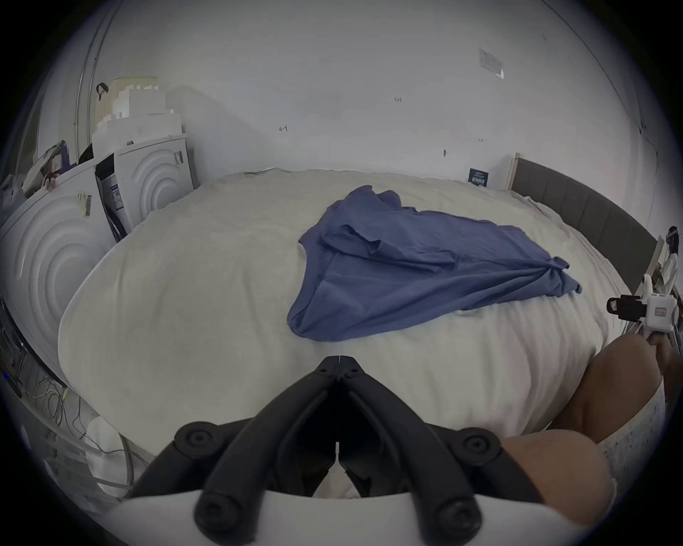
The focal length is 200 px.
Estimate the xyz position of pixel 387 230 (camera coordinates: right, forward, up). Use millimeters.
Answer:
(88, 381, 84)

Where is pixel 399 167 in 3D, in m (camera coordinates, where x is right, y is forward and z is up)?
(0.346, 1.078, 0.641)

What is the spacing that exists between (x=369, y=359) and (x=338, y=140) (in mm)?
1149

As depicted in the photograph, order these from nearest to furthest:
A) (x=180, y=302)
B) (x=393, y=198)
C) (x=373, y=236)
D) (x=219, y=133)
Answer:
(x=180, y=302) → (x=373, y=236) → (x=393, y=198) → (x=219, y=133)

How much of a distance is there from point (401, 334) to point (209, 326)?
23.0 centimetres

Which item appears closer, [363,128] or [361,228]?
[361,228]

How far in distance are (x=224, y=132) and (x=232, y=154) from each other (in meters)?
0.16

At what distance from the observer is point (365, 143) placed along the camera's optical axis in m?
0.99

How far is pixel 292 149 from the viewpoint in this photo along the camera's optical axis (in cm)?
99.2

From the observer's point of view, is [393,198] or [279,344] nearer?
[279,344]

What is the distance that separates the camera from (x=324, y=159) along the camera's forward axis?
1.04 meters

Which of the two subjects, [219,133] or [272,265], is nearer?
[272,265]

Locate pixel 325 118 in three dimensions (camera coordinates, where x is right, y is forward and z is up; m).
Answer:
(-0.092, 0.897, 0.855)

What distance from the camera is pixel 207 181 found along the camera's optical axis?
1042mm

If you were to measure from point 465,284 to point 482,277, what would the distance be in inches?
1.41

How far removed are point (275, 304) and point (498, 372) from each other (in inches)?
11.22

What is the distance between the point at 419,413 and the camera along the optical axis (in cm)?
14.6

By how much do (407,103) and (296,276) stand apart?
3.940ft

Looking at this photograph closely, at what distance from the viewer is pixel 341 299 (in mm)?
220

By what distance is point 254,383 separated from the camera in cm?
16.6

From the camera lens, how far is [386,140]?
97.8 centimetres

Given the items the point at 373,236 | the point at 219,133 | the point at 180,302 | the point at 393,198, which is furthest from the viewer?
the point at 219,133

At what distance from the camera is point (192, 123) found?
31.15 inches
